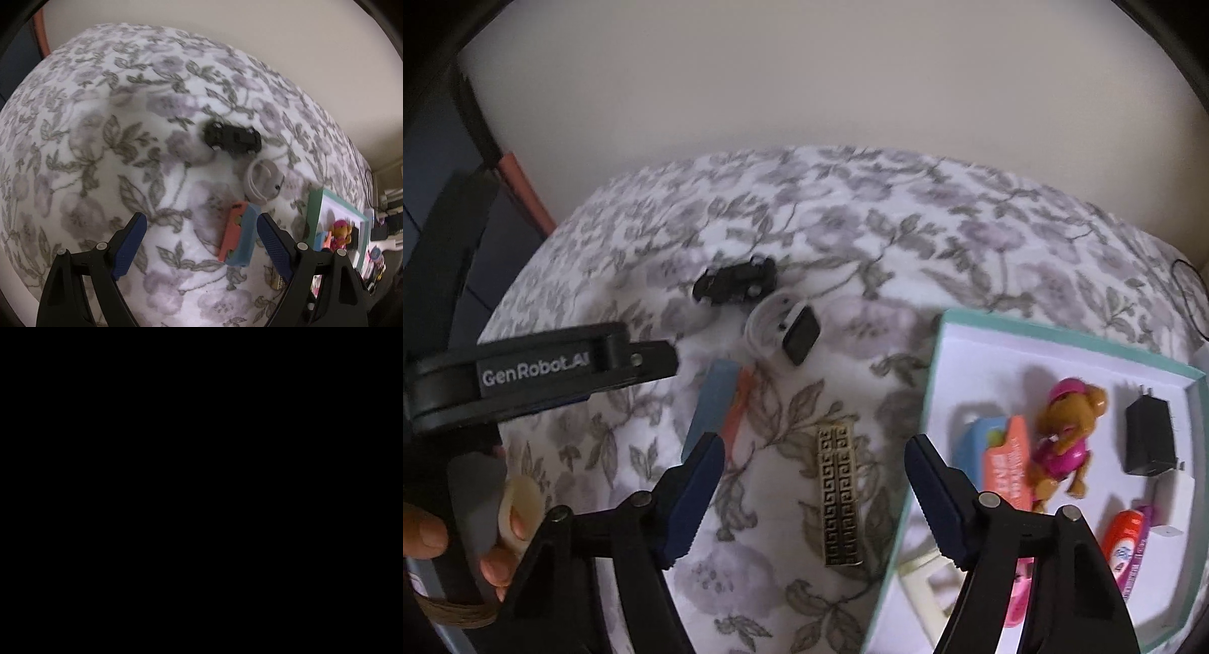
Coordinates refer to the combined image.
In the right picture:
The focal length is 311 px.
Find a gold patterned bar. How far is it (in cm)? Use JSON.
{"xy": [840, 495], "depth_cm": 14.9}
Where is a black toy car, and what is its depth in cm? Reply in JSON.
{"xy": [736, 284], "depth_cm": 22.9}
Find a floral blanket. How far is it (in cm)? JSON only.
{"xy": [857, 211], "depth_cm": 28.0}
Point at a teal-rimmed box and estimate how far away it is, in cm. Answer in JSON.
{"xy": [949, 377], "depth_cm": 18.0}
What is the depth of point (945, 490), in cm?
8.0
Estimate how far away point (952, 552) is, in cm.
6.7
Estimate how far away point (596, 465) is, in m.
0.195
